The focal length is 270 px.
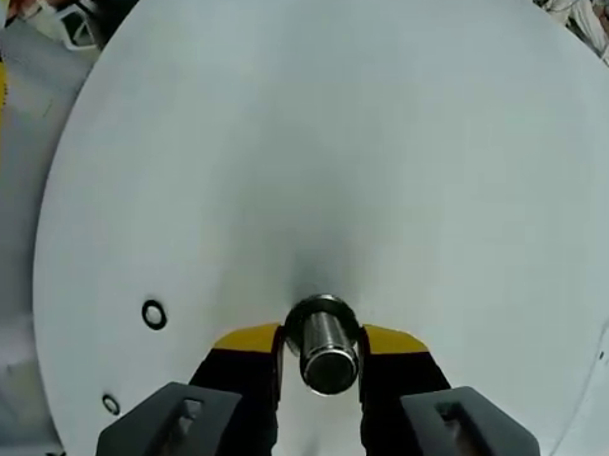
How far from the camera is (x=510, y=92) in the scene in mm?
152

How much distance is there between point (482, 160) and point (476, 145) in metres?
0.011

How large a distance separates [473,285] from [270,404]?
0.447ft

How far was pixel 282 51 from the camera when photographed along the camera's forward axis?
154 millimetres

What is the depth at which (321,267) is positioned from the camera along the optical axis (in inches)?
5.53

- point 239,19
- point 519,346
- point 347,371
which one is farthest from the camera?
point 239,19

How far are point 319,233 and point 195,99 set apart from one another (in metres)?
0.117

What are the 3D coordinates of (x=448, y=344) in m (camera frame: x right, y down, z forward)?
(0.085, 0.072, 0.135)

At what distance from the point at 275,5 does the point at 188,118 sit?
0.118 m

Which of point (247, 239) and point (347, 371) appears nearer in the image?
point (347, 371)

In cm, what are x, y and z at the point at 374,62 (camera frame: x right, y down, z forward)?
(4.7, -11.1, 15.3)

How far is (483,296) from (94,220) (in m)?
0.259

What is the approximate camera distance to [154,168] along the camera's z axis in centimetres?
14.7

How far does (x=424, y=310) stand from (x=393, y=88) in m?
0.138

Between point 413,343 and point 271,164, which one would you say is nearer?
point 413,343

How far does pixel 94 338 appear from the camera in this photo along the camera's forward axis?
13.6cm

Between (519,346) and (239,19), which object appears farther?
(239,19)

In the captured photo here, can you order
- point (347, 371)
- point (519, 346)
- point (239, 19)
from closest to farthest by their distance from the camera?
point (347, 371) → point (519, 346) → point (239, 19)

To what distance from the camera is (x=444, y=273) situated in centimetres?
13.9

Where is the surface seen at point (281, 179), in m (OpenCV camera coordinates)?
(-0.012, -0.026, 0.145)

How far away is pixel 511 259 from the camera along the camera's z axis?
0.457 ft

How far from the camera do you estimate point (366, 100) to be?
0.150m

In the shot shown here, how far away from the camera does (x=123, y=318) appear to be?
13.8cm
